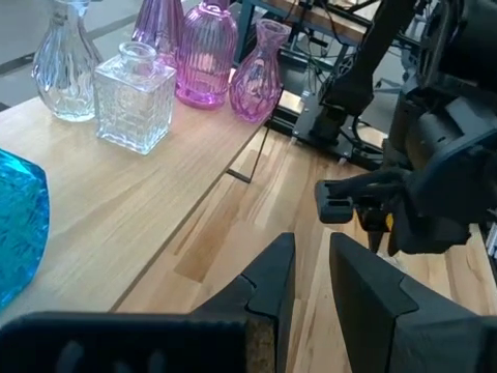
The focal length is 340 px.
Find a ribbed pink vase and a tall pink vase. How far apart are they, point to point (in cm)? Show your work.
Ribbed pink vase: pixel (206, 51), depth ≈ 35.9 cm
Tall pink vase: pixel (157, 27), depth ≈ 37.3 cm
Difference in the image plane ≈ 6.7 cm
Depth difference = 37.3 − 35.9 = 1.4 cm
Straight-line distance = √(difference in the image plane² + depth difference²) = √(6.7² + 1.4²) = 6.8 cm
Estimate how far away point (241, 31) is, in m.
1.683
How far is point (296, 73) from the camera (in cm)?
267.0
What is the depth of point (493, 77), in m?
0.248
